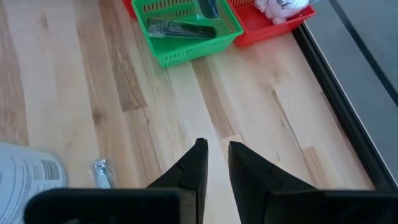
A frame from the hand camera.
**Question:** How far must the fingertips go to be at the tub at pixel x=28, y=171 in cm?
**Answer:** 20.6 cm.

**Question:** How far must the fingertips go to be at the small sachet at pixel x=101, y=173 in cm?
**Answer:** 23.5 cm.

